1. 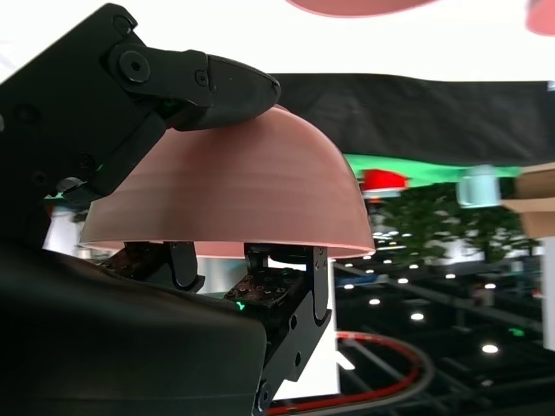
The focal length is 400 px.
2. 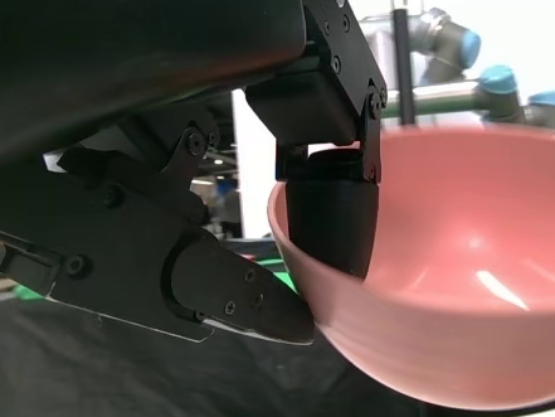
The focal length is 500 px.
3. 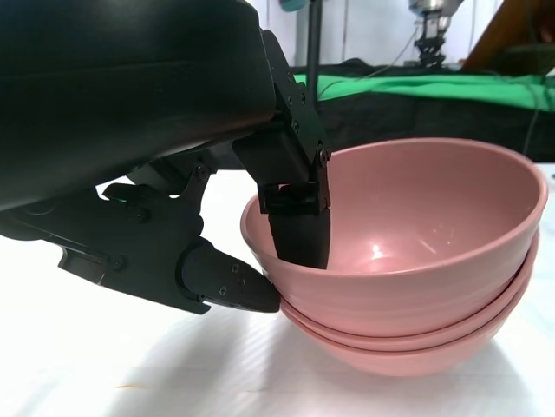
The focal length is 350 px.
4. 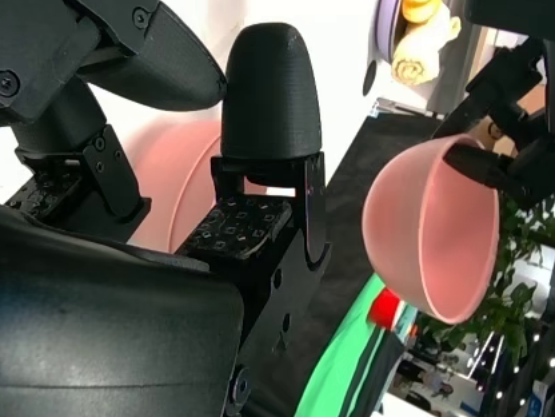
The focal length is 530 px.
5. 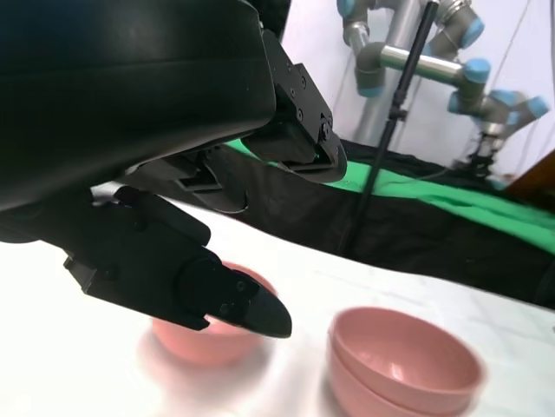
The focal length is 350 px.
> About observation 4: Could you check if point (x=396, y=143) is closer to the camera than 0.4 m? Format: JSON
{"estimate": false}
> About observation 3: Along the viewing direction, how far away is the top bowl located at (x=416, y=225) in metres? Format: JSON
{"estimate_m": 0.19}
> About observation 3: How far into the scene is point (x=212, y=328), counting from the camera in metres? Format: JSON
{"estimate_m": 0.20}
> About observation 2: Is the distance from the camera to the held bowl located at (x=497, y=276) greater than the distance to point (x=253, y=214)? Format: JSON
{"estimate": false}
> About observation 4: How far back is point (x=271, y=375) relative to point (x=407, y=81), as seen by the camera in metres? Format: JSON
{"estimate_m": 0.14}
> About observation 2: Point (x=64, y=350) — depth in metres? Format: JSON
{"estimate_m": 0.74}
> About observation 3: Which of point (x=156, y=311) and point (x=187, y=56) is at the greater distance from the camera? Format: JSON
{"estimate": "point (x=156, y=311)"}
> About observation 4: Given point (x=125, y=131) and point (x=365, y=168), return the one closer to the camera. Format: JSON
{"estimate": "point (x=125, y=131)"}
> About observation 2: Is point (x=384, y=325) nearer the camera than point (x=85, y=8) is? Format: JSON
{"estimate": false}
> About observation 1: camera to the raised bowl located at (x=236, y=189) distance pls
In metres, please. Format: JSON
{"estimate_m": 0.11}
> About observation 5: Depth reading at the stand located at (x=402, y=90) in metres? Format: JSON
{"estimate_m": 0.73}
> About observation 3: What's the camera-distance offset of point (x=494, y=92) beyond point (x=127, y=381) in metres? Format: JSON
{"estimate_m": 0.54}
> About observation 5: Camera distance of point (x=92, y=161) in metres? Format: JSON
{"estimate_m": 0.06}
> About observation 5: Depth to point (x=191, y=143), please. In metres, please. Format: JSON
{"estimate_m": 0.08}
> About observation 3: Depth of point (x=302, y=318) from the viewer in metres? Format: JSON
{"estimate_m": 0.13}
